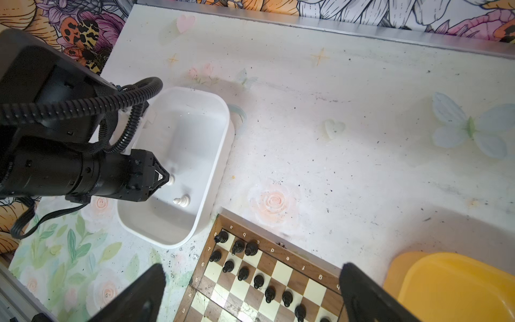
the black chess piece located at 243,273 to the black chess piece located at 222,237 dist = 6.1 cm
